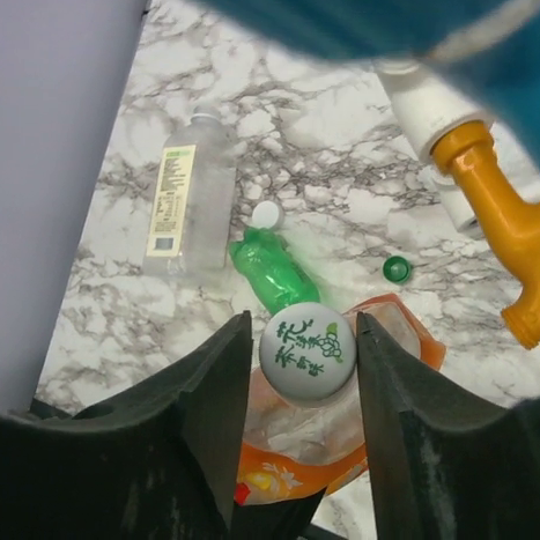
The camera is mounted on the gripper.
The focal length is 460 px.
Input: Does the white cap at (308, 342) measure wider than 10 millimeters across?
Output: Yes
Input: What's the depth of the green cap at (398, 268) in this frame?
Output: Its depth is about 49.8 centimeters.
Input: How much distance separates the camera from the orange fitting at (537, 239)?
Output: Maybe 18.1 centimeters.
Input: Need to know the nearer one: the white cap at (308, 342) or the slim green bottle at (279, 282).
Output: The white cap, I think.
